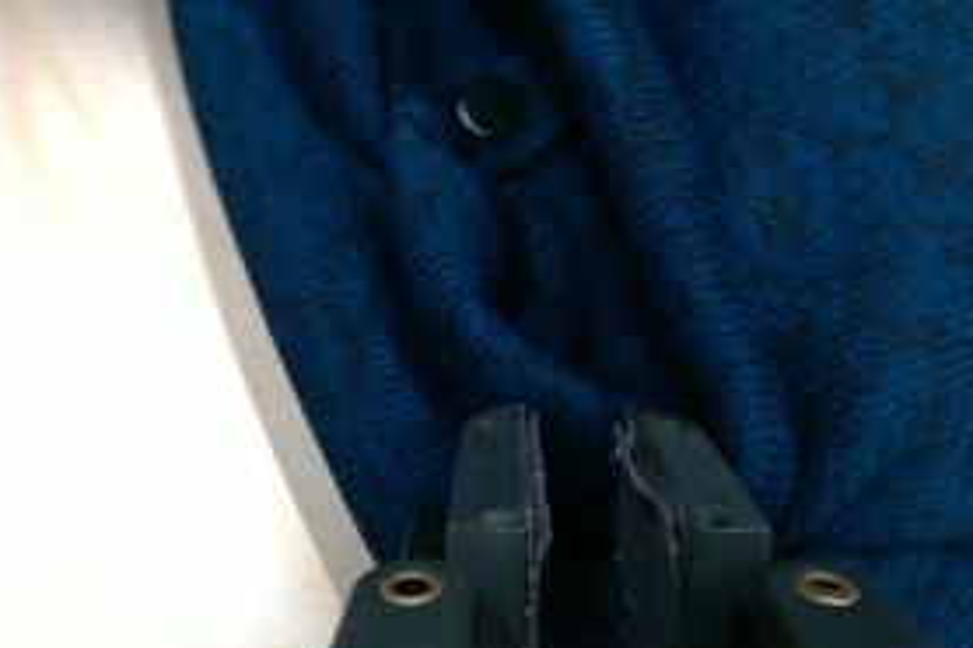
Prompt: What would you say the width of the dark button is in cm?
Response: 1.1 cm

